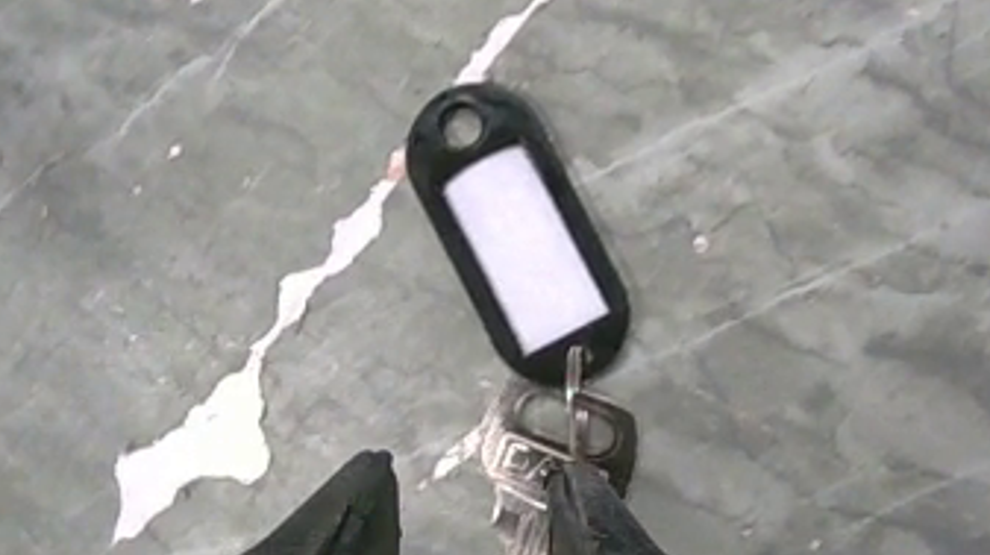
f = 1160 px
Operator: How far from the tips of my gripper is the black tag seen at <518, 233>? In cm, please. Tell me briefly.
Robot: 4.3 centimeters in a straight line.
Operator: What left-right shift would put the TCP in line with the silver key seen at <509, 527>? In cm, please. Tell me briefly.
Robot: 0.2 centimeters right to line up with the silver key seen at <509, 527>.
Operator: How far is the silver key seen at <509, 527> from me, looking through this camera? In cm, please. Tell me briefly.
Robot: Approximately 18.4 centimeters.
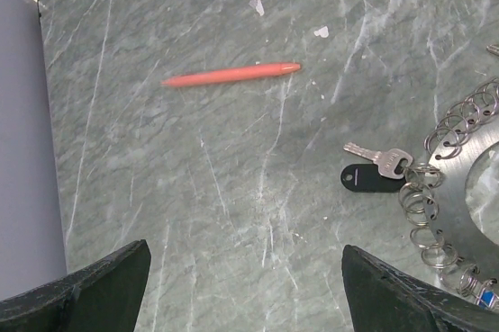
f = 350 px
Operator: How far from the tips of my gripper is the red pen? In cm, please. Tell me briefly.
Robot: 23.1 centimeters in a straight line.
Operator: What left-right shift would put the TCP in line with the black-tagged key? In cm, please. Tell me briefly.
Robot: 9.3 centimeters right to line up with the black-tagged key.
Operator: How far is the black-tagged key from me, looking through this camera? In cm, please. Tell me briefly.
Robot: Approximately 27.4 centimeters.
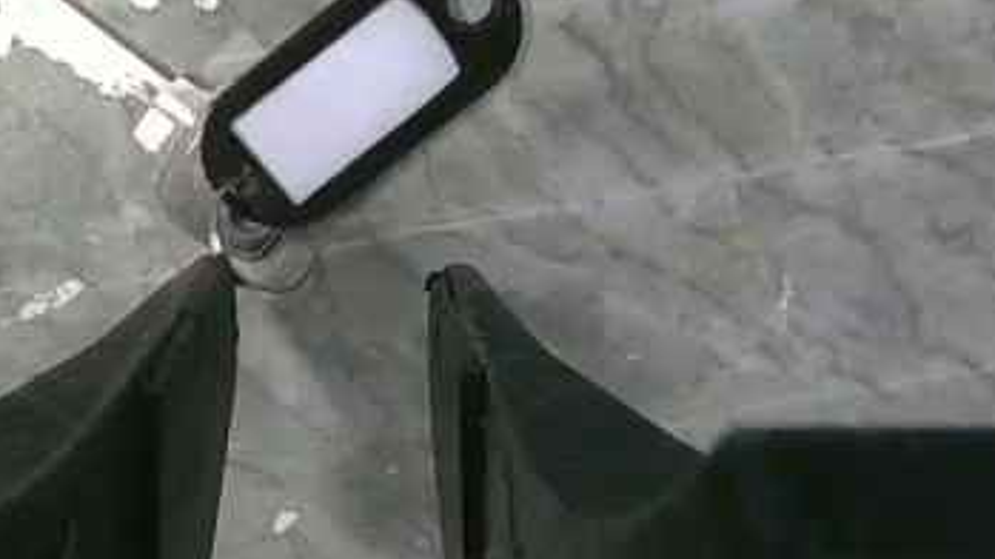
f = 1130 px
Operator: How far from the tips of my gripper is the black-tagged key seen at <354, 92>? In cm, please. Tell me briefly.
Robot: 2.4 centimeters in a straight line.
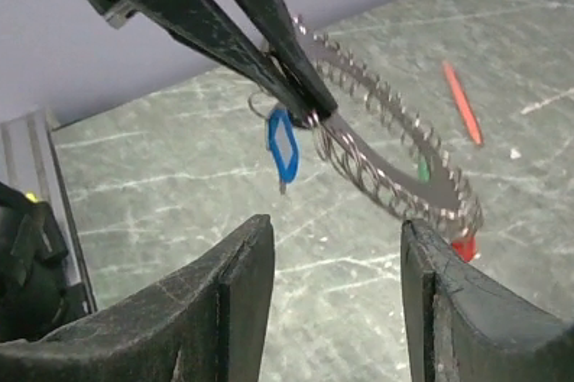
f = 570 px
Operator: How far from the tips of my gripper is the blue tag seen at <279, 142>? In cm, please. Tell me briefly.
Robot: 13.9 centimeters in a straight line.
